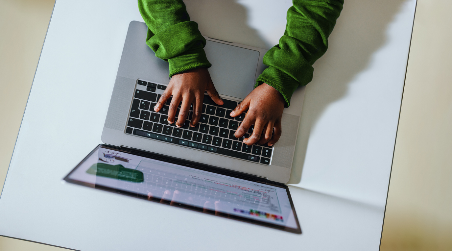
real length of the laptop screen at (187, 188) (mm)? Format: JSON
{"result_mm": 331}

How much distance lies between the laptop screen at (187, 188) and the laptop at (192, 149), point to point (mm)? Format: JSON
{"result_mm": 112}

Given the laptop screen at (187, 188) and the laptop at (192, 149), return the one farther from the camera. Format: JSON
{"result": "laptop"}

